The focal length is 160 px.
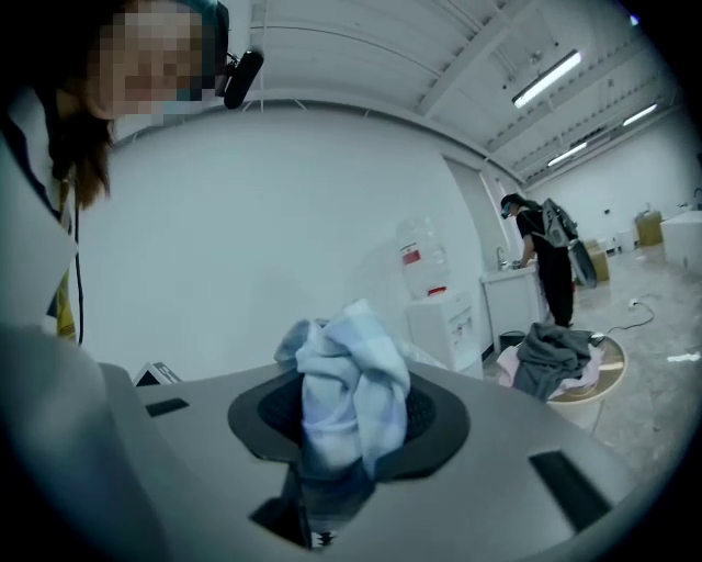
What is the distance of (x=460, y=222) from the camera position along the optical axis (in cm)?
147.4

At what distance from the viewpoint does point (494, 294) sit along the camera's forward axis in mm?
1300

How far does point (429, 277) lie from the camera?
34.54 inches

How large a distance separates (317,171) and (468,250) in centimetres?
151.9

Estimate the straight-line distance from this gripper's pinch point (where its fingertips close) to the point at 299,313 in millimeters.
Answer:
781

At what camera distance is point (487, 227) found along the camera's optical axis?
6.768 ft

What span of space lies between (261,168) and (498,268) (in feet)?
8.195

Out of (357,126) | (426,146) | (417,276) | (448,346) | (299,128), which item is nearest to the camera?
(448,346)

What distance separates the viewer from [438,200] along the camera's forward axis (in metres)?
1.414

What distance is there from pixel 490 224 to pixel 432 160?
1.499 meters

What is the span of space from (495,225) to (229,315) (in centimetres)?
352.2

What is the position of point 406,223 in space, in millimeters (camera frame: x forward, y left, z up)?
(945, -328, 316)

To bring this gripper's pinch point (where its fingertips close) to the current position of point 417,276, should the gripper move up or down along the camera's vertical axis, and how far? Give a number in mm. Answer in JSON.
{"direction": "up", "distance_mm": 52}

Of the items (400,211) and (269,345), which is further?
(400,211)

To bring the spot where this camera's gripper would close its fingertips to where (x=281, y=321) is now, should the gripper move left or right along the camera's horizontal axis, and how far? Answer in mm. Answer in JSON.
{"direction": "left", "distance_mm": 349}

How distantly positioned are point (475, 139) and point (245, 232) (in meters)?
3.760

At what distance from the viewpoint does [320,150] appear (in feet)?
3.563

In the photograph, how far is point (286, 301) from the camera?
819 millimetres

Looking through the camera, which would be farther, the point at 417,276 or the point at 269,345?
the point at 417,276

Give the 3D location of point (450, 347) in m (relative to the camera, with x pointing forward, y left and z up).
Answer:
(0.731, -0.499, -0.362)

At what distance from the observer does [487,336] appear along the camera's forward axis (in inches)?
51.44

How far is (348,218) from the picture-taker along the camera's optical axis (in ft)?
3.395

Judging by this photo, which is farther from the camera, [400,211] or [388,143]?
[388,143]

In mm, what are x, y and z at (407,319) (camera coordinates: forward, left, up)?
(1010, -356, -281)

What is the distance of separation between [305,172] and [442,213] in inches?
48.43

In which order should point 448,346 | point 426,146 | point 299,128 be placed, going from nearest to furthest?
1. point 448,346
2. point 299,128
3. point 426,146

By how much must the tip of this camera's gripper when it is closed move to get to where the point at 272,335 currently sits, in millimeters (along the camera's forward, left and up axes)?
(654, 389, -245)
